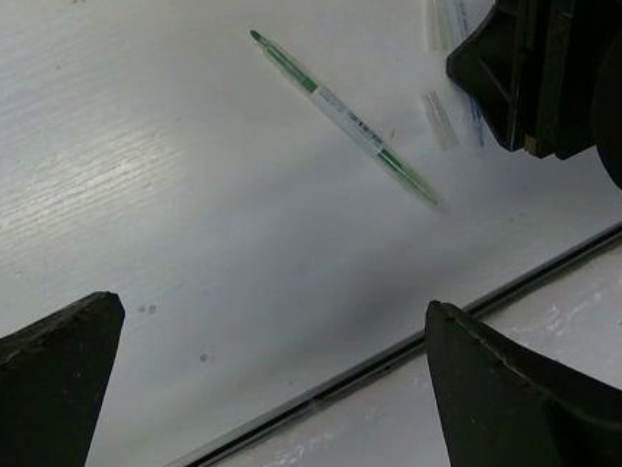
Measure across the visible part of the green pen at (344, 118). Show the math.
Real size ≈ 14.0 cm
Endpoints: (251, 30), (436, 206)
Size in pixels = √((436 - 251)² + (206 - 30)²) = 255 px
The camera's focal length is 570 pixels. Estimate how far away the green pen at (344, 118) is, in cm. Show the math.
Distance = focal length × real size / size in pixels = 570 × 14.0 / 255 = 31.3 cm
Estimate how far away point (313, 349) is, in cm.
31.9
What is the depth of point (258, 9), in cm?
29.6
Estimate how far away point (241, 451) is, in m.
0.314
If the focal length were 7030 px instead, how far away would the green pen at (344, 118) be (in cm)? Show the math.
Distance = focal length × real size / size in pixels = 7030 × 14.0 / 255 = 386.0 cm
